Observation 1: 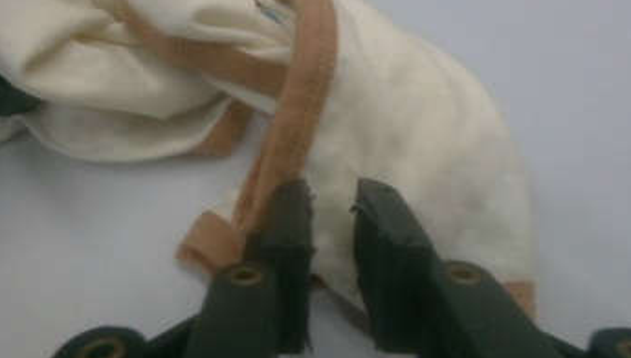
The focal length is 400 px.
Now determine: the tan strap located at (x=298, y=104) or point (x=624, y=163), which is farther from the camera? Probably point (x=624, y=163).
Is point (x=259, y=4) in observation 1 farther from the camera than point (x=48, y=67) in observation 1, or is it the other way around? Point (x=259, y=4) in observation 1 is the farther one.
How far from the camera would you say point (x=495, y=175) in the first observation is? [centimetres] It's roughly 10.1cm from the lens.
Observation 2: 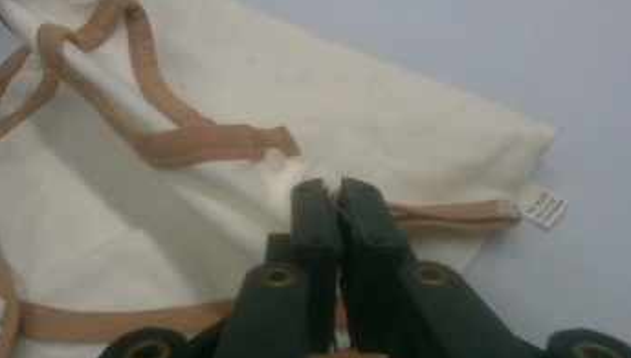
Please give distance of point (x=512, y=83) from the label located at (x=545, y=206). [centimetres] Roughly 8.5cm.
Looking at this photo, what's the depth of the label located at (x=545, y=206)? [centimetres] Looks like 18.0cm.
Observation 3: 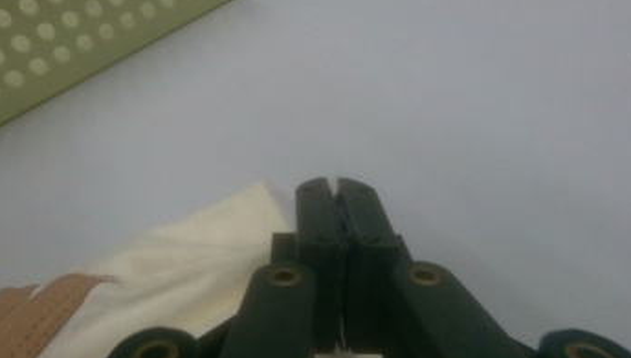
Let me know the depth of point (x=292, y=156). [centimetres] 19.4cm from the camera.
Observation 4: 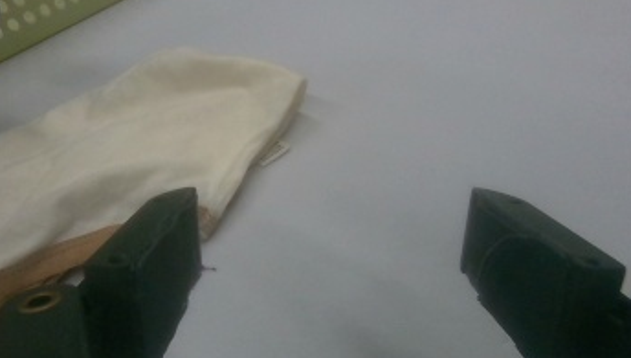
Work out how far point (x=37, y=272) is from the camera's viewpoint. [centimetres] Estimated at 15.8cm.
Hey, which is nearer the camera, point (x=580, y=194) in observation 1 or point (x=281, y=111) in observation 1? The nearer one is point (x=281, y=111) in observation 1.
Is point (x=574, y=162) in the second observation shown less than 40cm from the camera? yep
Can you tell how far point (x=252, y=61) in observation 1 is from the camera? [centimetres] Roughly 11.0cm.
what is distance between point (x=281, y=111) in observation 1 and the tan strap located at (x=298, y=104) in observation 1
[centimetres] Best guess: 0.4cm.
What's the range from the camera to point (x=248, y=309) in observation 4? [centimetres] I'd say 15.3cm.
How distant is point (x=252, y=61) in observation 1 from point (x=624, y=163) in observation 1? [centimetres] I'd say 14.4cm.
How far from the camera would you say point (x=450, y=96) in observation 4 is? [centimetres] It's roughly 23.4cm from the lens.
